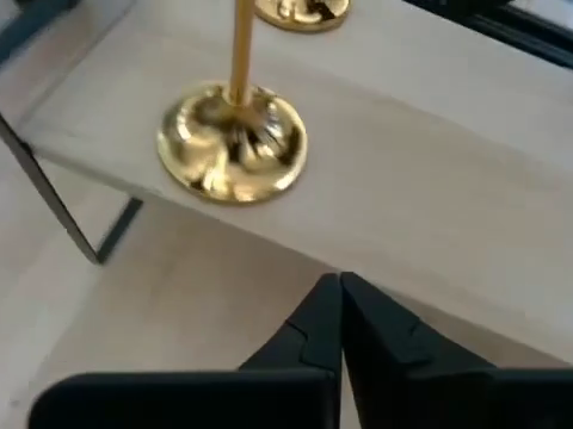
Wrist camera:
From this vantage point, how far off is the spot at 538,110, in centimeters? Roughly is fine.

23 cm from the camera.

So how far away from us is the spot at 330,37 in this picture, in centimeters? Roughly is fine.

Looks like 22 cm.

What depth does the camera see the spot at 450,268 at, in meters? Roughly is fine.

The depth is 0.17 m.

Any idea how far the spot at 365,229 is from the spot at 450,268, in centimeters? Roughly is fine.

approx 4 cm

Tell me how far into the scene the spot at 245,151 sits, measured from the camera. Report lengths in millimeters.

Maybe 170 mm.

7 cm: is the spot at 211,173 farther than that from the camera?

Yes

